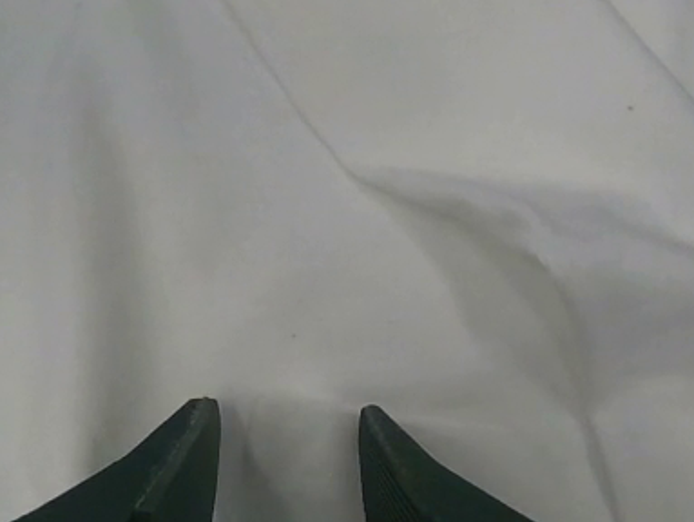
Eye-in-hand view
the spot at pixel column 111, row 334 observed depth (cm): 16
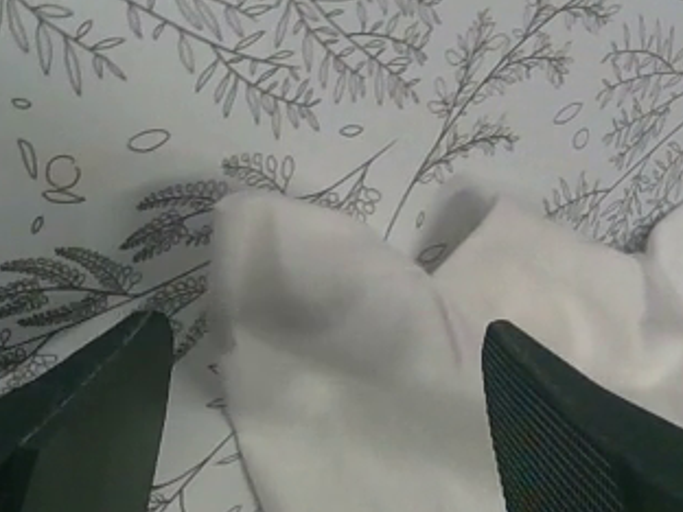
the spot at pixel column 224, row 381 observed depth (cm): 18
